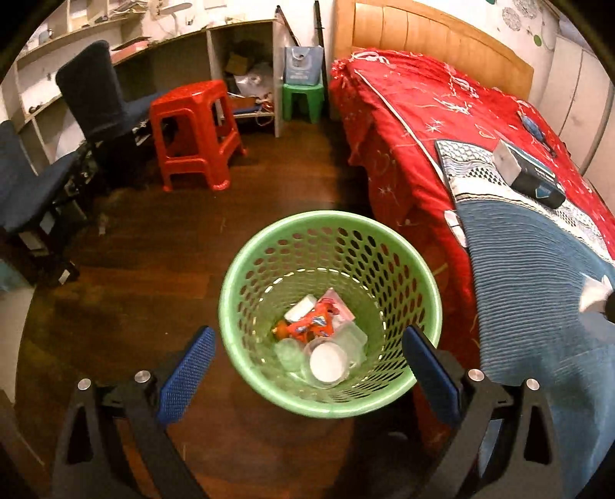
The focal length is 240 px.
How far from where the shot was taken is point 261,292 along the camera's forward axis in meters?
0.363

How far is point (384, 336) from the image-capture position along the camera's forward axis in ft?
1.280

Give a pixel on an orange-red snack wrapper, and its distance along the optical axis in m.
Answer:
(307, 324), 0.433 m

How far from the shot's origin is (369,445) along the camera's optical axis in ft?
1.503

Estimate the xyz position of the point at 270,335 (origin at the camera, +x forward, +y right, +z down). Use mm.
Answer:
(431, -69, 141)

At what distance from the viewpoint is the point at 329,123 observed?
56.56 inches

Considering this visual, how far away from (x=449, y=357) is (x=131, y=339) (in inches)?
33.20

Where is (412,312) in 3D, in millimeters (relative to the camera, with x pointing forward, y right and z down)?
(307, 150, 73)

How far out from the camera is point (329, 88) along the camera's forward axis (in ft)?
3.354

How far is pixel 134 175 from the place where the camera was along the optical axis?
981 millimetres

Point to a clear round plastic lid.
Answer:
(327, 363)

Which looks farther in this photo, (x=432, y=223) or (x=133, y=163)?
(x=133, y=163)

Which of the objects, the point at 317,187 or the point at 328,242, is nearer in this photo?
the point at 328,242

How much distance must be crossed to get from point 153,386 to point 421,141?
499 mm

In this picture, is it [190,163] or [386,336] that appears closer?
[386,336]

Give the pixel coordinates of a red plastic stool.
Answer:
[191,134]

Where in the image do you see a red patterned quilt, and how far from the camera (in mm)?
[404, 114], 450 mm

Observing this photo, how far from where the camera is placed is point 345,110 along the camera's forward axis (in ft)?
2.840

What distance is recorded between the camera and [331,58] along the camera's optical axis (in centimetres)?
113.3

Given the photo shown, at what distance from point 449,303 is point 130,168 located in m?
1.495

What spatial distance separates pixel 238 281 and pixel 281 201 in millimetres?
726

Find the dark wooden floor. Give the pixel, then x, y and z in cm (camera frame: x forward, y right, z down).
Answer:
[153,276], at (72.4, -55.1, 5.6)

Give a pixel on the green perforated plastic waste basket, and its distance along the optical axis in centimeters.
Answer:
[418, 276], 29.4 centimeters
